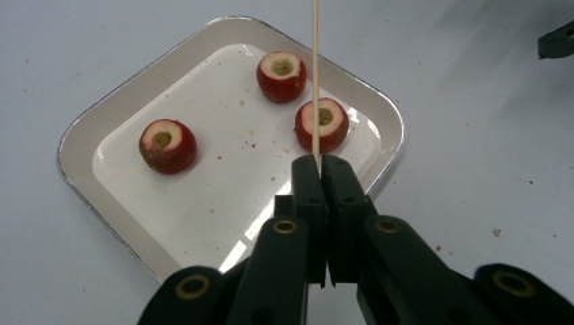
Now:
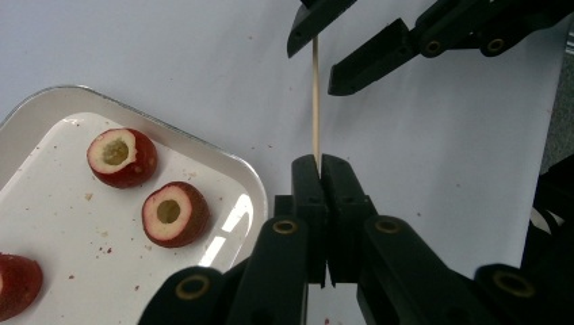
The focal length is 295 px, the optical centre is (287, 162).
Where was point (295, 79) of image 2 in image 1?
[424, 57]
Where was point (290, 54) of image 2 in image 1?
[452, 15]
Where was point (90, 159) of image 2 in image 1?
[261, 66]
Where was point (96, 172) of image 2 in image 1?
[265, 77]
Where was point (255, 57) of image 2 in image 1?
[390, 35]
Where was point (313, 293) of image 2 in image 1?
[427, 221]
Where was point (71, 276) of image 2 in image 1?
[219, 157]
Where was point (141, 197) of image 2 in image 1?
[285, 112]
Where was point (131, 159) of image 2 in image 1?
[295, 74]
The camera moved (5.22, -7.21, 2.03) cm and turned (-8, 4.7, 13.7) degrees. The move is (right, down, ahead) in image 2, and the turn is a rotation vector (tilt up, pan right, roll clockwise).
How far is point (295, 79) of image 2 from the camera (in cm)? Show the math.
Match in image 1: (424, 57)
Lens distortion: small
With the camera's turn undone = (424, 57) rotated by (8, -4.7, -13.7) degrees = (370, -16)
Disparity in y = -16 - 79 = -95 px
Pixels from centre = -16 - 162 = -178 px
Depth = (focal length * move down - pixels from centre * move ahead) / disparity = (295 * (-7.21) - (-178) * 2.03) / (-95) = (-2126.95 - (-361.34)) / (-95) = -1765.61 / (-95) = 18.6 cm
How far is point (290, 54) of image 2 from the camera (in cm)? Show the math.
Match in image 1: (452, 15)
Lens distortion: small
With the camera's turn undone = (452, 15) rotated by (8, -4.7, -13.7) degrees = (389, -69)
Disparity in y = -69 - 54 = -123 px
Pixels from centre = -69 - 162 = -231 px
Depth = (focal length * move down - pixels from centre * move ahead) / disparity = (295 * (-7.21) - (-231) * 2.03) / (-123) = (-2126.95 - (-468.93)) / (-123) = -1658.02 / (-123) = 13.5 cm
